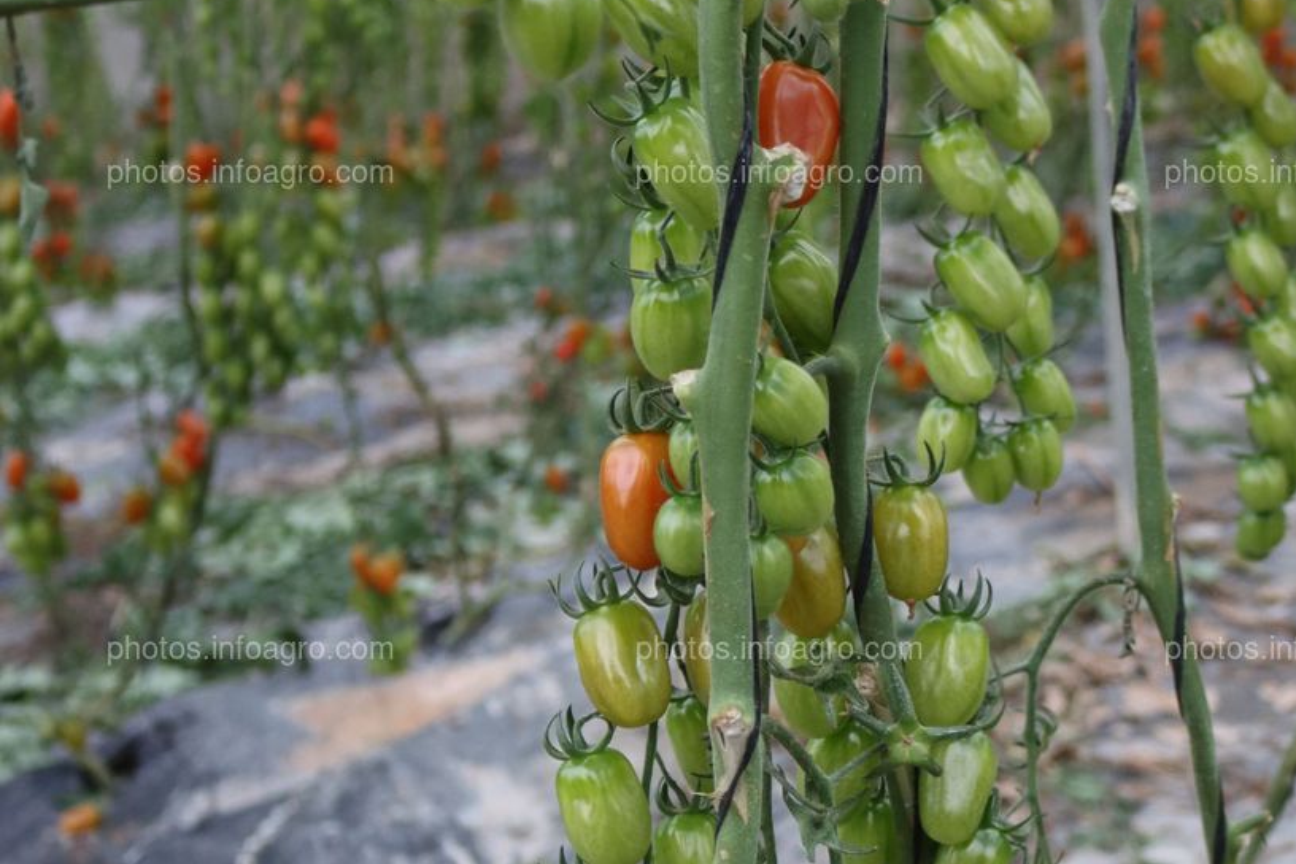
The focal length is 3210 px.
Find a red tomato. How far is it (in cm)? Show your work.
Pixel: (634, 496)
Opposite edges: (629, 567), (639, 429)
Apparent size = √((639 - 629)² + (567 - 429)²) = 138 px
Physical size ≈ 3.7 cm
Distance = focal length · physical size / apparent size = 3210 · 3.7 / 138 = 86.1 cm
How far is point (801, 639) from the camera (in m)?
0.891
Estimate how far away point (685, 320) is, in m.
0.827
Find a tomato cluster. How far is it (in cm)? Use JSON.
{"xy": [987, 178], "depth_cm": 91.3}
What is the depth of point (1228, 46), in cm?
113.1
